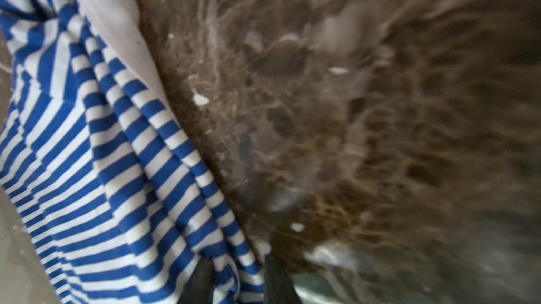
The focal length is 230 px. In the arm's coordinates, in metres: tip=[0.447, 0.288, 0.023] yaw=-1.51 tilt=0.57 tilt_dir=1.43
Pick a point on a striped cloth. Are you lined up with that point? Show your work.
Striped cloth: pixel (102, 173)
Going straight down, the gripper lands at: (239, 268)
Gap right in the picture ≈ -0.046 m
Gap up in the picture ≈ 0.039 m
Picture right, in the arm's axes = (cos(yaw), sin(yaw)) = (cos(-1.51), sin(-1.51)) = (0.061, -0.998)
Picture up, in the arm's axes = (-sin(yaw), cos(yaw)) = (0.998, 0.061)
Move = gap right × picture right + gap up × picture up = -0.046 × (0.061, -0.998) + 0.039 × (0.998, 0.061) = (0.036, 0.048) m
Goal = tip + move = (0.447, 0.288) + (0.036, 0.048) = (0.483, 0.336) m
Length of the move = √(0.036² + 0.048²) = 0.060 m
Lined up (within 0.02 m)? 0.060 ≥ 0.02, so no
